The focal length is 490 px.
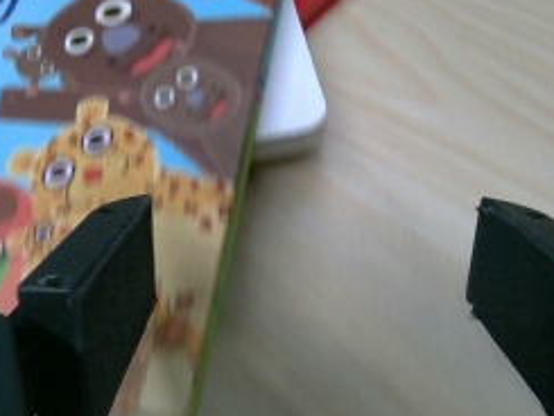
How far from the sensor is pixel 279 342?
0.452ft

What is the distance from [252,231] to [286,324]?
3.1 centimetres

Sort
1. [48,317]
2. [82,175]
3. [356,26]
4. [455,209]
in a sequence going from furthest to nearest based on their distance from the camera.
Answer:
[356,26]
[455,209]
[82,175]
[48,317]

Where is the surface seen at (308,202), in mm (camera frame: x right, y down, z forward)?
(10, -2, 158)

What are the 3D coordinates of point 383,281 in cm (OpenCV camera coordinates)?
(3.1, 2.1, 14.5)

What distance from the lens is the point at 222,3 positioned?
0.158m

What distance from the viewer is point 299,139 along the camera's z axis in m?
0.148

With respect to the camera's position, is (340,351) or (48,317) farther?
(340,351)

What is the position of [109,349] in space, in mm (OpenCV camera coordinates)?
(-25, 21, 73)

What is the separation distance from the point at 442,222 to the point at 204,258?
0.080 m

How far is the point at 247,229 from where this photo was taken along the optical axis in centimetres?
15.5

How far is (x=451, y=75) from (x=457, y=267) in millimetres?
76

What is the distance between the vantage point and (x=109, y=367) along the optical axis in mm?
73

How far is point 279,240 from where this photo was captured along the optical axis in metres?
0.153

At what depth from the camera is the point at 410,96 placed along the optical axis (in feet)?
0.581

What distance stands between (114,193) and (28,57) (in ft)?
0.198

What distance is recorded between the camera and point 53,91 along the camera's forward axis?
0.465 ft

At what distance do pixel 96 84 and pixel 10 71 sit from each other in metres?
0.029

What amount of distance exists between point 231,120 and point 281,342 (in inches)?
2.48

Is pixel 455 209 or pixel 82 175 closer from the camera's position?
pixel 82 175

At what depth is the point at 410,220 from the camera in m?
0.154

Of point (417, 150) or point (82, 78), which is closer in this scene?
point (82, 78)

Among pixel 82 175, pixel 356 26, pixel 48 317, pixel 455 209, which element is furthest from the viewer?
pixel 356 26
